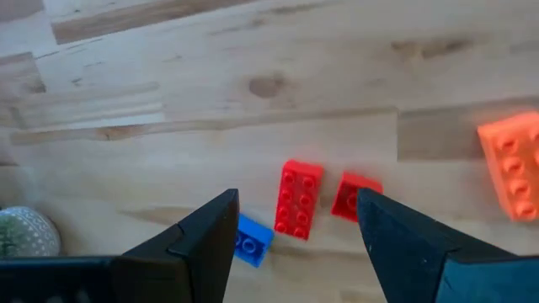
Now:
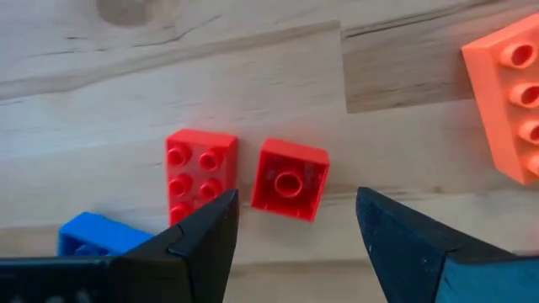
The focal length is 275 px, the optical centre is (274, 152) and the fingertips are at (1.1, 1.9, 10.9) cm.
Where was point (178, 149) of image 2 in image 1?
[290, 174]
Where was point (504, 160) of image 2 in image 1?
[504, 203]
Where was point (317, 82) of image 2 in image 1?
[379, 141]
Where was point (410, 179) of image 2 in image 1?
[439, 207]
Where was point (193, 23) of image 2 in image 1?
[304, 98]
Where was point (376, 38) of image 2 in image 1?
[420, 118]
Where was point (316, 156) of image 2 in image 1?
[374, 186]
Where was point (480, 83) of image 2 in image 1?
[487, 154]
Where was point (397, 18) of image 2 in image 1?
[435, 108]
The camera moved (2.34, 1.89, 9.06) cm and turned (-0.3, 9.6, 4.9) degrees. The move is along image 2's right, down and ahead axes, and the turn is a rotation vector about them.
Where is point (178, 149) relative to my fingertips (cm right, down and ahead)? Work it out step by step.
Same point in image 1: (290, 174)
Lens distortion: small
Without the rotation = (290, 174) rotated by (0.3, -9.6, -4.9) degrees = (246, 173)
Disparity in x = 246 - 178 = 68 px
Pixels from centre = 246 - 274 = -28 px
Depth = (focal length · move right - pixels from centre · move ahead) / disparity = (275 · 2.34 - (-28) · 9.06) / 68 = (643.5 - (-253.68)) / 68 = 897.18 / 68 = 13.2 cm
Right of the camera = (x - centre x) · depth / focal length = (178 - 274) · 13.2 / 275 = -4.6 cm
Down from the camera = (y - centre y) · depth / focal length = (149 - 152) · 13.2 / 275 = -0.1 cm
Offset = (right, down, depth) - fingertips = (-4.6, -0.1, 13.2) - (1.1, 1.9, 10.9) = (-5.7, -2.0, 2.3) cm
Between the fingers? no
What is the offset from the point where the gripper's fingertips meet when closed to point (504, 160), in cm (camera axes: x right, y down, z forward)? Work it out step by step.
Same point in image 1: (504, 203)
Lens distortion: small
Without the rotation = (504, 203) rotated by (0.3, -9.6, -4.9) degrees = (438, 180)
Disparity in x = 438 - 504 = -66 px
Pixels from centre = 438 - 274 = 164 px
Depth = (focal length · move right - pixels from centre · move ahead) / disparity = (275 · 2.34 - 164 · 9.06) / (-66) = (643.5 - 1485.84) / (-66) = -842.34 / (-66) = 12.8 cm
Right of the camera ≈ 10.9 cm
Down from the camera ≈ 0.4 cm
Offset = (right, down, depth) - fingertips = (10.9, 0.4, 12.8) - (1.1, 1.9, 10.9) = (9.8, -1.5, 1.9) cm
Between the fingers? no
